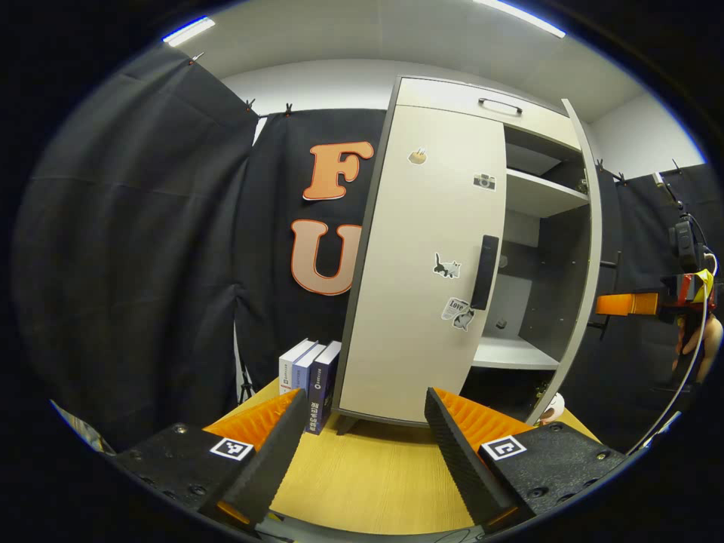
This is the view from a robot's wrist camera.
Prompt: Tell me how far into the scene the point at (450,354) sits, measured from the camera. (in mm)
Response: roughly 440 mm

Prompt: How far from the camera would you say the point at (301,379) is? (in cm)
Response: roughly 48.0 cm

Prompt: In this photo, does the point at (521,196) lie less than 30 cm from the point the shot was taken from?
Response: no

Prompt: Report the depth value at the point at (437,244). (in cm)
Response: roughly 43.3 cm

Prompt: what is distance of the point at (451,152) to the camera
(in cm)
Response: roughly 41.8 cm

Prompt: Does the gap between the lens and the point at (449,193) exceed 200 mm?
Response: yes

